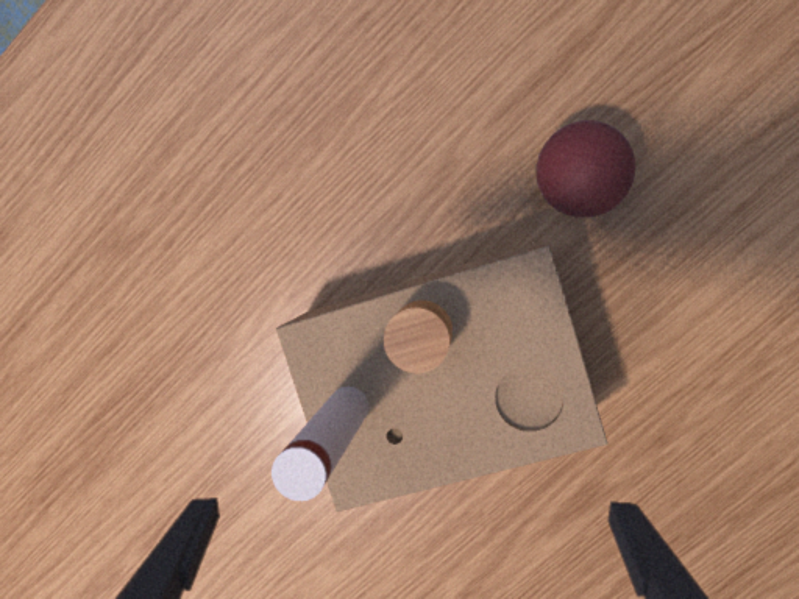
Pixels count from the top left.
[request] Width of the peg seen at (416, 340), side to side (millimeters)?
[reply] Approximately 22 mm
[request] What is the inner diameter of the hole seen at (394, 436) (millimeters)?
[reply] Approximately 6 mm
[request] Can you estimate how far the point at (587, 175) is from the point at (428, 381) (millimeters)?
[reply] Approximately 95 mm
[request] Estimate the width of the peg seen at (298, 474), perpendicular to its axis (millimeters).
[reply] Approximately 15 mm
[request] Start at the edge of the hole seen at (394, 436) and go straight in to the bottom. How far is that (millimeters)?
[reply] Approximately 5 mm
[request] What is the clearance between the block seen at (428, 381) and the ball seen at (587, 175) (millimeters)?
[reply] Approximately 13 mm
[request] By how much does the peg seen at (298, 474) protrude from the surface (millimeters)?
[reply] Approximately 69 mm
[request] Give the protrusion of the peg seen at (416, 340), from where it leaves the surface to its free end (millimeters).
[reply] Approximately 21 mm
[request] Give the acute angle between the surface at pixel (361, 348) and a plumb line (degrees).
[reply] Approximately 90 degrees
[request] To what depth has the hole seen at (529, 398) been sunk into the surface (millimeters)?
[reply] Approximately 3 mm
